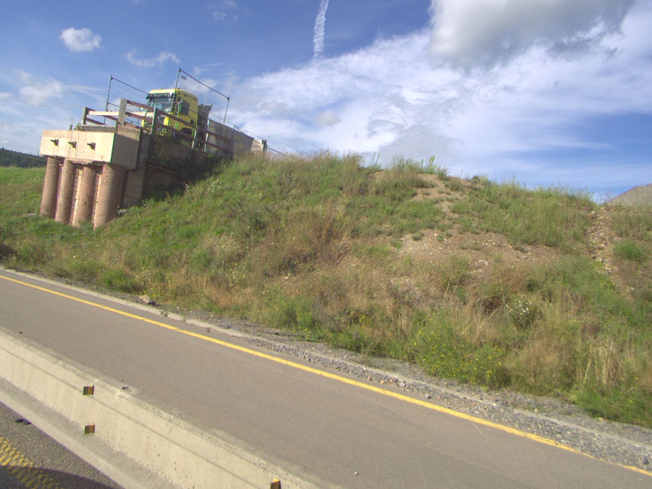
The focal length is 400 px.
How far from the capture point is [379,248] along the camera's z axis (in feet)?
36.2

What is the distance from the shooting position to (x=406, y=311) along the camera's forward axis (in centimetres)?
882

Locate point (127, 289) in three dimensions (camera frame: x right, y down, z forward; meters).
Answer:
(-5.19, 1.14, 10.22)

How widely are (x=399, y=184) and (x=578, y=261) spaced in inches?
244

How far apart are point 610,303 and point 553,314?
11.7 ft

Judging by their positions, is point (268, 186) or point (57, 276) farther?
point (268, 186)

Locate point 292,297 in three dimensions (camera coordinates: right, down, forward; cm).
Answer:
(-65, 99, 782)

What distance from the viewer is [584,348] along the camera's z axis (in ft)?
20.1

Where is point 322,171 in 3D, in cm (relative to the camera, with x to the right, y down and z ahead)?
(-15, -313, 1804)

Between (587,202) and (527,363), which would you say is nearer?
(527,363)

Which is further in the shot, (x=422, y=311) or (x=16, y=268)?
(x=16, y=268)

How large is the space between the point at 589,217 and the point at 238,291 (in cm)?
1318

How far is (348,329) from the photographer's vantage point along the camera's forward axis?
6.99m

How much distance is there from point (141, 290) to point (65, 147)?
486 inches

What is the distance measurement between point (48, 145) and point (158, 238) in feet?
31.8

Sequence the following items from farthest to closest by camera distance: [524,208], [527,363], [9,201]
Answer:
[9,201] > [524,208] > [527,363]

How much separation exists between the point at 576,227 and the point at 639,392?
11.0 m

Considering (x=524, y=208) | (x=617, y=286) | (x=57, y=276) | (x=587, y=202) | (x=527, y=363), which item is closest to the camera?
(x=527, y=363)

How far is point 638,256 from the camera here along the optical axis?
42.0 feet

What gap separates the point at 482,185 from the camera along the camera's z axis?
17.0 metres

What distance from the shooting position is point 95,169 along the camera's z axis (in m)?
17.8

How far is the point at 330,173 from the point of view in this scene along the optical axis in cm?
1761

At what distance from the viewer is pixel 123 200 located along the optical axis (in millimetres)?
17596
